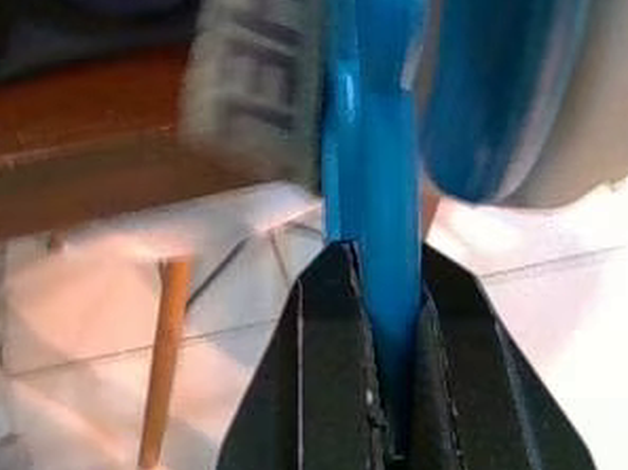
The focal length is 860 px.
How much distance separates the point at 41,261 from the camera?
41.70 inches

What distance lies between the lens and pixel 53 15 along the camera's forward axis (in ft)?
1.157

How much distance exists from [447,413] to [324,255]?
0.025 metres

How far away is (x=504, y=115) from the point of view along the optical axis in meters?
0.129

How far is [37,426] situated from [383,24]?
940mm

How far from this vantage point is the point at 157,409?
0.889 metres

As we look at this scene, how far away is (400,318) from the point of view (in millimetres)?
89

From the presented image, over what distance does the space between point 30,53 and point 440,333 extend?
1.023 feet

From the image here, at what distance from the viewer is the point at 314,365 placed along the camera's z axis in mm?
82

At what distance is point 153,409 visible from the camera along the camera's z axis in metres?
0.889

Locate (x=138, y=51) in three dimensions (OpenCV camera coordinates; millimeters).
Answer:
(-79, -81, 375)

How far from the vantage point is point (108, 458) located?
3.082ft

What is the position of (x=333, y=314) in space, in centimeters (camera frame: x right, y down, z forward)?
(0.2, 0.8, 8.8)

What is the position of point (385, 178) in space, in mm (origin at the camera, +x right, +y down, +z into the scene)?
(7, -6, 89)

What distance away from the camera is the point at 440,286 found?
9.1 centimetres

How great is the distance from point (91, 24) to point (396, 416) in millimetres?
308

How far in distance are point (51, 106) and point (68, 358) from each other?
0.689 meters
